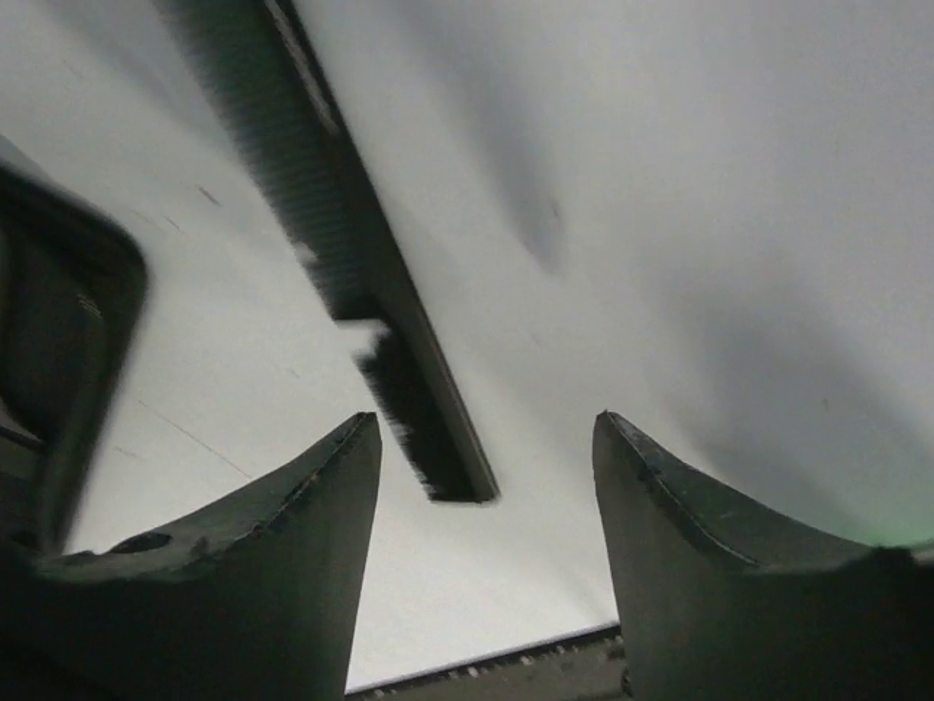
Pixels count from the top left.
Question: What's the approach-axis offset to the black pouch at pixel column 3, row 276 from the fingertips?
Answer: about 4 cm

Question: Should the TCP slide left or right to align with the black pouch at pixel column 3, row 276?
Answer: left

